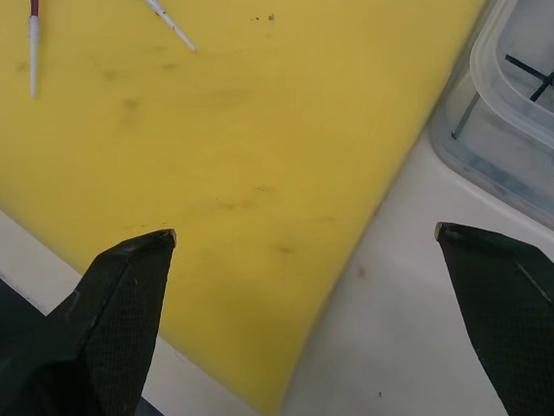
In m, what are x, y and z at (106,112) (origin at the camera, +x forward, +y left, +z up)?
(0.176, 0.080, 0.045)

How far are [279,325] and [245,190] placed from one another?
0.058 meters

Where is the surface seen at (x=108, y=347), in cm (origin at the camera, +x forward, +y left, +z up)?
(6.5, 2.9, -2.4)

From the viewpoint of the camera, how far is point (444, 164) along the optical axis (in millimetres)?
189

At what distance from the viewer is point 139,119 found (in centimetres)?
17.7

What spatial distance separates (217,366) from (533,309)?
0.370 ft

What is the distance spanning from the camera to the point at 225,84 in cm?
18.5

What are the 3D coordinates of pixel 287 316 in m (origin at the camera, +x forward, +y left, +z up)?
(0.153, -0.004, -0.043)

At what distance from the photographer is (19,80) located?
0.585 feet

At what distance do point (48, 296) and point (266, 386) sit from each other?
96 millimetres

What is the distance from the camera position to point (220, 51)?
190 millimetres

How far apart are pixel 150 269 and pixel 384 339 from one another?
0.370 ft

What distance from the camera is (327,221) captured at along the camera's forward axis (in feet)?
0.547

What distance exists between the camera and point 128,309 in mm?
73

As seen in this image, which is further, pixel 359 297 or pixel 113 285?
pixel 359 297

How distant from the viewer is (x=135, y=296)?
77 millimetres

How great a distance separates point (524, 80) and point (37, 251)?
24.7cm

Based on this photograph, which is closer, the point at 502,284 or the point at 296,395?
the point at 502,284

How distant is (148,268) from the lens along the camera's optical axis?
85mm

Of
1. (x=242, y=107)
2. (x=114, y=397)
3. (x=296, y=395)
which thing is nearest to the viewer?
(x=114, y=397)

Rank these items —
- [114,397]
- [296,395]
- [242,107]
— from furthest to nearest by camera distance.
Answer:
[242,107] → [296,395] → [114,397]

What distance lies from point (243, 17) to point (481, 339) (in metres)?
0.184
